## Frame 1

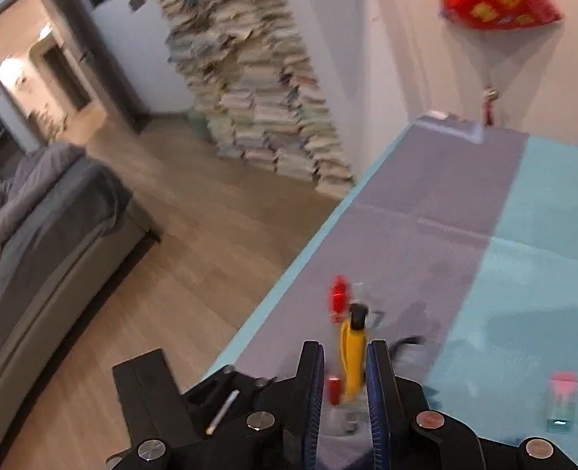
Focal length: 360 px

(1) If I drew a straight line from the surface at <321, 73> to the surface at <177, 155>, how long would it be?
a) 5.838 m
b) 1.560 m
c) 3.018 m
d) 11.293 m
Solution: b) 1.560 m
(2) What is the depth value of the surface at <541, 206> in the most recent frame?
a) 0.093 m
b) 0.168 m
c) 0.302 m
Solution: c) 0.302 m
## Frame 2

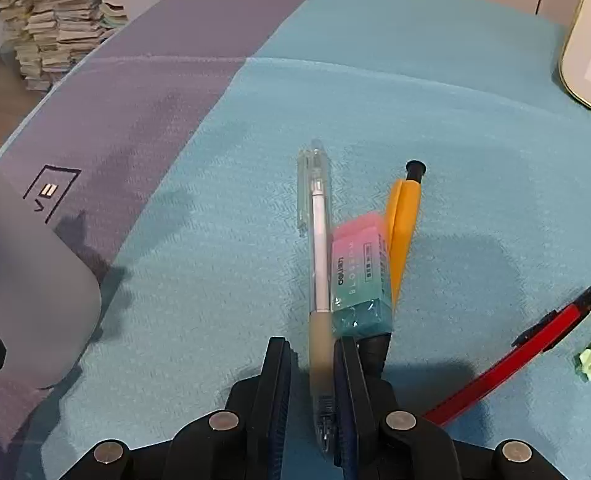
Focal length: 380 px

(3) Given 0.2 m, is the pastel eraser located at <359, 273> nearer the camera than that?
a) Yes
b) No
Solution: a) Yes
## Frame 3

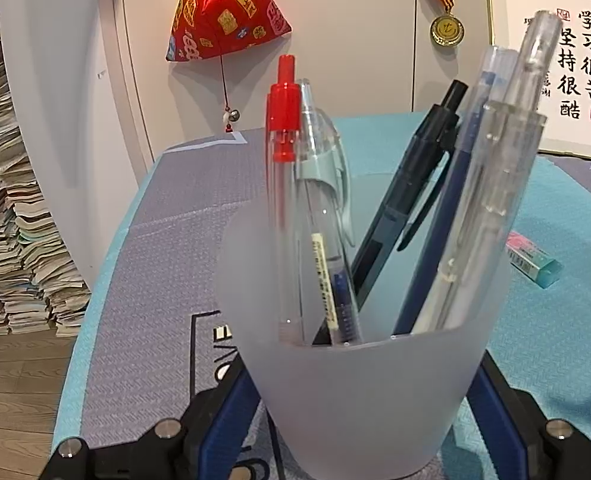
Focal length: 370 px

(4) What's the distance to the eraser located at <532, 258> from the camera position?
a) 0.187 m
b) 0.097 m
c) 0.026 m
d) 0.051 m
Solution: a) 0.187 m
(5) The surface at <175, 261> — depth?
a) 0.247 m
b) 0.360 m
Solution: a) 0.247 m
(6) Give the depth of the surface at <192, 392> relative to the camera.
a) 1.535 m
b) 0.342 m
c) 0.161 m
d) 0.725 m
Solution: c) 0.161 m
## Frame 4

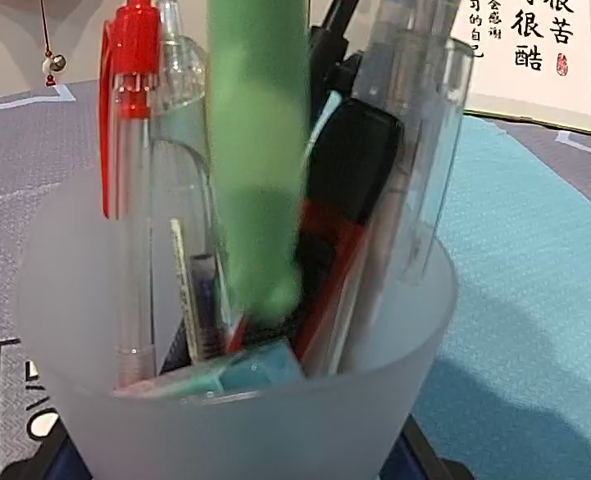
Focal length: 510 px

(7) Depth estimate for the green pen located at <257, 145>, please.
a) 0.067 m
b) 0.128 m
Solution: a) 0.067 m
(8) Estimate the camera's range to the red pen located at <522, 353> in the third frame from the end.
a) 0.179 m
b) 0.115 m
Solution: b) 0.115 m
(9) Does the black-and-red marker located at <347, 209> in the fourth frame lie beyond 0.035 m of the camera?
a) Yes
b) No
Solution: a) Yes
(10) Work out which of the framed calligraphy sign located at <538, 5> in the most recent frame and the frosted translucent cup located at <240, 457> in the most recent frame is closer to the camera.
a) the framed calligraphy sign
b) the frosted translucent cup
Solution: b) the frosted translucent cup
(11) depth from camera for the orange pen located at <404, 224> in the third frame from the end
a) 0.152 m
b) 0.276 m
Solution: a) 0.152 m
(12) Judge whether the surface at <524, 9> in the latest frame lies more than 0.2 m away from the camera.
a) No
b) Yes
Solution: b) Yes
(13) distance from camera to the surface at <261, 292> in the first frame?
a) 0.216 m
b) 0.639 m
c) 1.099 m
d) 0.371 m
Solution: c) 1.099 m
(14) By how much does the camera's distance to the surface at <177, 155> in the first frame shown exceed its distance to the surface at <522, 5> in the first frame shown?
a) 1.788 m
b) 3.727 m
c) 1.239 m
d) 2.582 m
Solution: a) 1.788 m
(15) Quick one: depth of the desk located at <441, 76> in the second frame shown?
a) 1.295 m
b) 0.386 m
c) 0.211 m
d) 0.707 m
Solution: c) 0.211 m
